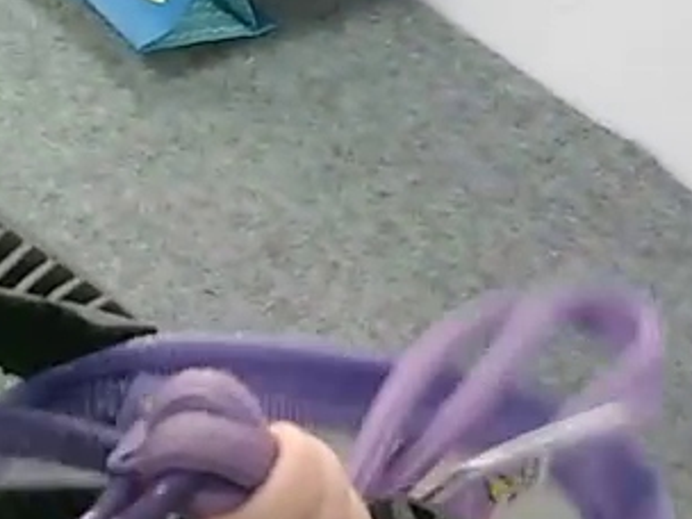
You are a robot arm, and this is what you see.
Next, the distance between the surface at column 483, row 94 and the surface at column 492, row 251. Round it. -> Approx. 11 cm
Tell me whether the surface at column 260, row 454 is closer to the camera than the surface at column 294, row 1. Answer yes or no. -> Yes
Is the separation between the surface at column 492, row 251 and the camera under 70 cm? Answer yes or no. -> Yes
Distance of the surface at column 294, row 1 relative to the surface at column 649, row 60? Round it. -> Approx. 21 cm
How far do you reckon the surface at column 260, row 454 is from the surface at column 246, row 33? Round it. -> Approx. 49 cm
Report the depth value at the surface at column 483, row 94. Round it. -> Approx. 55 cm
